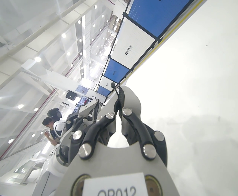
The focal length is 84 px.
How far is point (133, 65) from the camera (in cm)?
302.4
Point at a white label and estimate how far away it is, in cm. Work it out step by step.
Position in the image: (113, 183)
Opposite edges: (83, 184), (145, 184)
Size in the image = 145 - 83 = 62 px
True size ≈ 3.5 cm
Distance from the camera = focal length × true size / size in the image = 84 × 3.5 / 62 = 4.7 cm
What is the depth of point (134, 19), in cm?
190.9
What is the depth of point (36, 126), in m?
4.89
